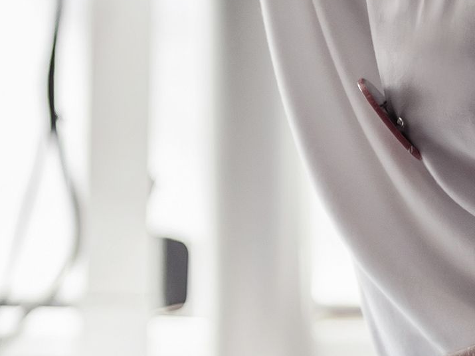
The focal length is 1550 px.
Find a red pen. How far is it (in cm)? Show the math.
Pixel: (388, 115)
Edges: (361, 80), (421, 160)
Apparent size = sqrt((421 - 361)^2 + (160 - 80)^2) = 100 px
Actual size: about 7.4 cm
Distance = focal length * actual size / apparent size = 1550 * 7.4 / 100 = 114.7 cm
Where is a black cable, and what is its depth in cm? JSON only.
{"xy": [24, 220], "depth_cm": 131.0}
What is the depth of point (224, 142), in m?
1.400
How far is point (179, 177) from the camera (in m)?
1.447
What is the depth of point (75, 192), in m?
1.350
